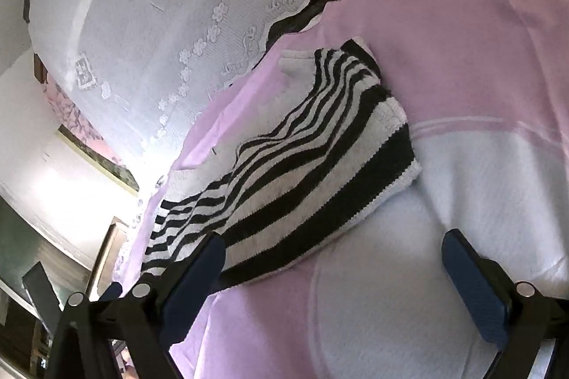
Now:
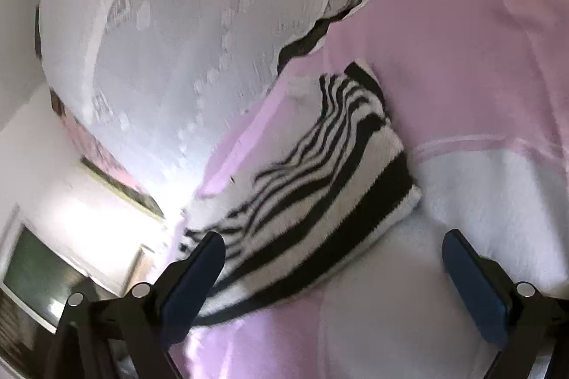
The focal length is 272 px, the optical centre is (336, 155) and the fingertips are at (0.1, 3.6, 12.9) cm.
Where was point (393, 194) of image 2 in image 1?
[396, 164]
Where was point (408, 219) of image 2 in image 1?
[406, 192]
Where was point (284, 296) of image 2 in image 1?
[271, 268]
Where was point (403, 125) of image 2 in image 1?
[401, 103]
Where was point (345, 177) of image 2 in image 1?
[344, 145]
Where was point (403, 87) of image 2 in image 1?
[401, 68]
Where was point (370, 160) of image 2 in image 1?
[374, 128]
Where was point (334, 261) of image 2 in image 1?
[329, 232]
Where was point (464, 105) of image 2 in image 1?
[463, 89]
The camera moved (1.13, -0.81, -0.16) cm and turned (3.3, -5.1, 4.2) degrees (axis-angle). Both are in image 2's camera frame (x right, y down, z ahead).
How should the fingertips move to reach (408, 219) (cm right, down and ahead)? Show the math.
Match in image 1: (406, 192)
Lens distortion: small
With the camera's turn undone = (406, 192) rotated by (-3.3, 5.1, -4.2) degrees = (436, 203)
Disparity in x = 436 − 408 = 28 px
Pixels from centre = 436 − 336 = 100 px
Depth = (focal length × move right − pixels from centre × move ahead) ÷ disparity = (272 × 1.13 − 100 × (-0.16)) ÷ 28 = (307.36 − (-16)) ÷ 28 = 323.36 ÷ 28 = 11.5 cm
Right of the camera ≈ 3.2 cm
Down from the camera ≈ 2.8 cm
Offset = (right, down, depth) − fingertips = (3.2, 2.8, 11.5) − (0.1, 3.6, 12.9) = (3.1, -0.8, -1.4) cm
Between the fingers? maybe
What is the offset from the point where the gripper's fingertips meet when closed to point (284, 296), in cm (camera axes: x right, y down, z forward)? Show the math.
Match in image 1: (271, 268)
Lens distortion: noticeable, but triangulation still works here
With the camera's turn undone = (271, 268) rotated by (-3.3, 5.1, -4.2) degrees = (304, 289)
Disparity in x = 304 − 284 = 20 px
Pixels from centre = 304 − 336 = -32 px
Depth = (focal length × move right − pixels from centre × move ahead) ÷ disparity = (272 × 1.13 − (-32) × (-0.16)) ÷ 20 = (307.36 − 5.12) ÷ 20 = 302.24 ÷ 20 = 15.1 cm
Right of the camera ≈ -3.3 cm
Down from the camera ≈ 8.8 cm
Offset = (right, down, depth) − fingertips = (-3.3, 8.8, 15.1) − (0.1, 3.6, 12.9) = (-3.4, 5.2, 2.2) cm
Between the fingers? no
